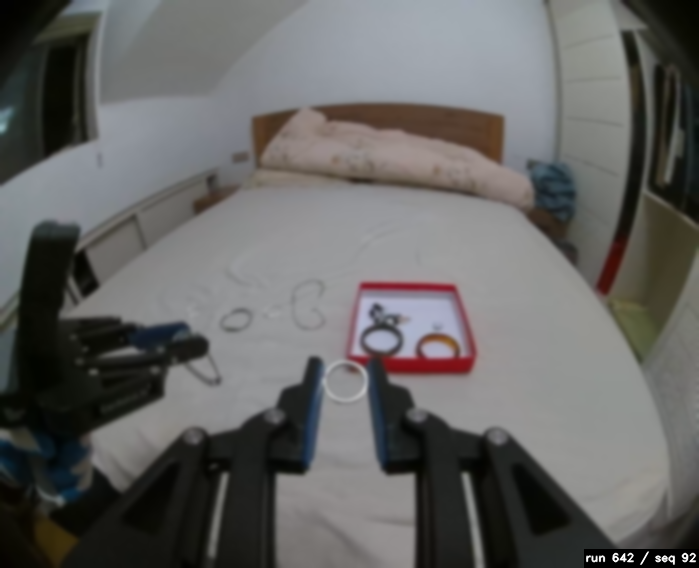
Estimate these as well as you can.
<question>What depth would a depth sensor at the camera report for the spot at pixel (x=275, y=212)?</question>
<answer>Depth: 113.0 cm.</answer>
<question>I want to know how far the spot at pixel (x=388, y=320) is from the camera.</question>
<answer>The depth is 50.4 cm.</answer>
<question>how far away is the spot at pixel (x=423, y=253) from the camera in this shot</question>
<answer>About 74.8 cm.</answer>
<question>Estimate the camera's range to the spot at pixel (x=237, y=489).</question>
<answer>Somewhere near 4.8 cm.</answer>
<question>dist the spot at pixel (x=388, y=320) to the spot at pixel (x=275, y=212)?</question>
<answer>Best guess: 84.8 cm.</answer>
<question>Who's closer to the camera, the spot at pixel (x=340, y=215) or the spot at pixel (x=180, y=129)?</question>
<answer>The spot at pixel (x=340, y=215) sits closer.</answer>
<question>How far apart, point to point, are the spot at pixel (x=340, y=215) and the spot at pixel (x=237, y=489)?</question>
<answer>Close to 104.8 cm.</answer>
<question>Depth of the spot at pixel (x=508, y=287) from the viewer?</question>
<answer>Maybe 58.9 cm.</answer>
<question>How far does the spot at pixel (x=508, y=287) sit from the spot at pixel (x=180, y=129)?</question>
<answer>About 224.6 cm apart.</answer>
